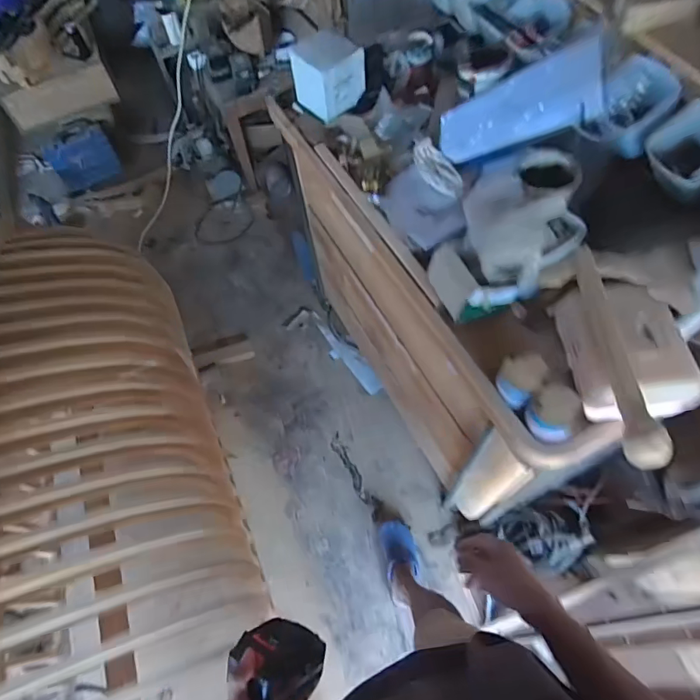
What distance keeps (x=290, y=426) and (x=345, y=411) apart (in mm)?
211

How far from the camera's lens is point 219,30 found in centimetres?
192.7

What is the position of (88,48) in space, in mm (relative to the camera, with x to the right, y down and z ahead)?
(-1093, -1245, 1929)

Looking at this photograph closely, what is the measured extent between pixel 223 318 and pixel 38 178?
55.45 inches

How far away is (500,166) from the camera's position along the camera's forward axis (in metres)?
0.90

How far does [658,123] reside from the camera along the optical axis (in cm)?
81.1

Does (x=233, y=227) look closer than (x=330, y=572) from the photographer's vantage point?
No

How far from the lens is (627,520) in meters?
1.24

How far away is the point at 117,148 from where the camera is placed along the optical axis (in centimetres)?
216.9

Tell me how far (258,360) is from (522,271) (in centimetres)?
120.4

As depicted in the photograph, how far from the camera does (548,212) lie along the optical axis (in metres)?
0.72

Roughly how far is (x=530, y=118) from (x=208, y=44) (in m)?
1.61

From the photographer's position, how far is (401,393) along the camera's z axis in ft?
4.40

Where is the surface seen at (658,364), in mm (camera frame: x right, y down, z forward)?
(427, 24, 644)

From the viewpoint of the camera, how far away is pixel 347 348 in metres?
1.74

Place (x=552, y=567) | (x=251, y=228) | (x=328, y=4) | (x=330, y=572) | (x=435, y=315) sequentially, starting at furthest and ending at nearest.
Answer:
(x=251, y=228), (x=328, y=4), (x=330, y=572), (x=552, y=567), (x=435, y=315)

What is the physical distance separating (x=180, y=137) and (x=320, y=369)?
1.30m

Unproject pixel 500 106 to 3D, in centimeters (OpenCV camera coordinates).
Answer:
(29.4, -47.4, 94.7)

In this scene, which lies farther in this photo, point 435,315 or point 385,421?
point 385,421

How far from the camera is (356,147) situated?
1054mm

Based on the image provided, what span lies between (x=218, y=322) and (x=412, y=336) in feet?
3.47

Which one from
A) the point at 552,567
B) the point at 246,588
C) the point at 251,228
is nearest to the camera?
the point at 246,588

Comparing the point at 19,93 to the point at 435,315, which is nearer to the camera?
the point at 435,315
